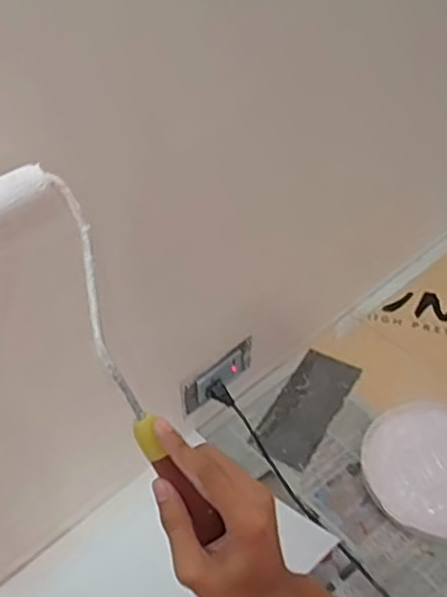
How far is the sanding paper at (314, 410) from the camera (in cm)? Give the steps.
Endpoints: (335, 359), (274, 459)
Real span ≈ 15.7 cm
Apparent span = sqrt((335 - 274)^2 + (459 - 359)^2) = 117 px
Focal length ≈ 630 px
Distance from the camera = focal length * real span / apparent span = 630 * 15.7 / 117 = 84.5 cm
